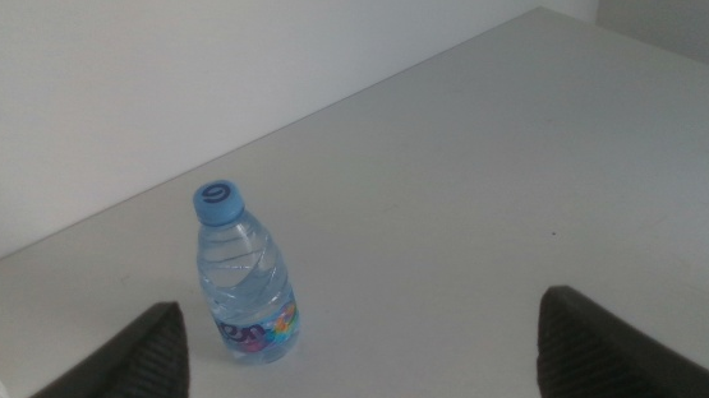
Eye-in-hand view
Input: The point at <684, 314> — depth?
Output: 46.5 cm.
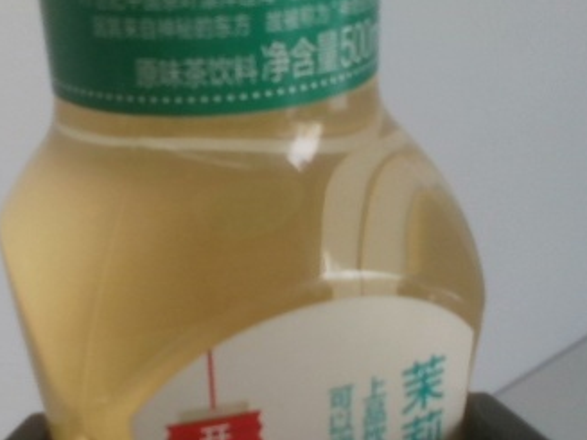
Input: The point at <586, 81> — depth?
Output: 42.2 cm.
